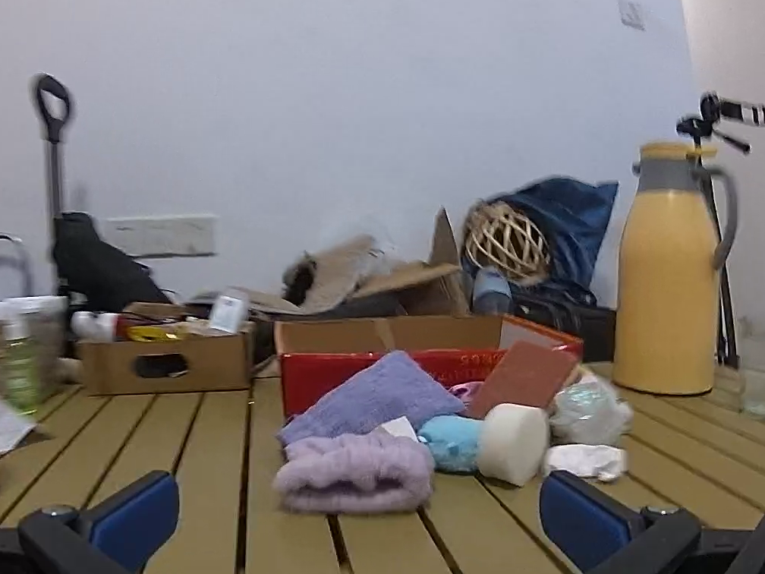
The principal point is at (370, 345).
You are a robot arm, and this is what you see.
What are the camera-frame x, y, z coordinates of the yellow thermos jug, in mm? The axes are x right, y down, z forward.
[368, -95, 595]
